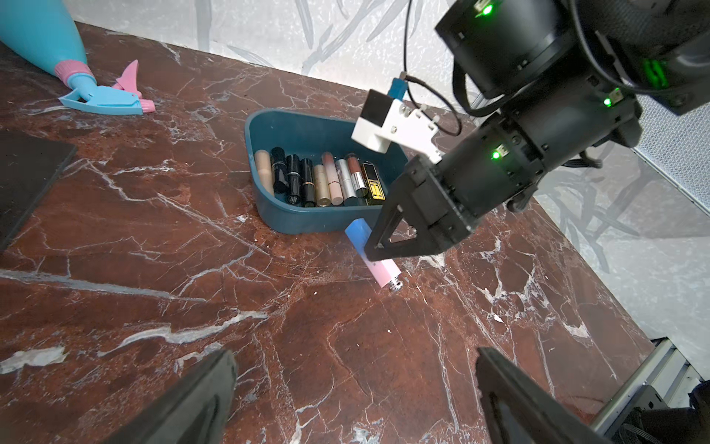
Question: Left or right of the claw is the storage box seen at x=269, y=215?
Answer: Left, that's it.

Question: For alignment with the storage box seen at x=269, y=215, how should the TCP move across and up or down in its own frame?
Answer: Move the gripper 3.7 inches left and 1.3 inches down.

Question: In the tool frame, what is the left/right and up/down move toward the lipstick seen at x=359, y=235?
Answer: The alignment correction needed for the lipstick seen at x=359, y=235 in the gripper frame is 0.3 inches right and 1.7 inches down.

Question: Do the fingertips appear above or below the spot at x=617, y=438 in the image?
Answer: The fingertips appear above the spot at x=617, y=438 in the image.

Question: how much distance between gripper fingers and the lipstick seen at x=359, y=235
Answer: Around 6.8 inches to the lipstick seen at x=359, y=235.

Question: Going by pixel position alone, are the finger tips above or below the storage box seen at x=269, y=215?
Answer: The finger tips appear below the storage box seen at x=269, y=215 in the image.

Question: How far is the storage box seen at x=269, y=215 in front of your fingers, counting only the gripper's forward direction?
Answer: 7.5 inches from the fingertips.

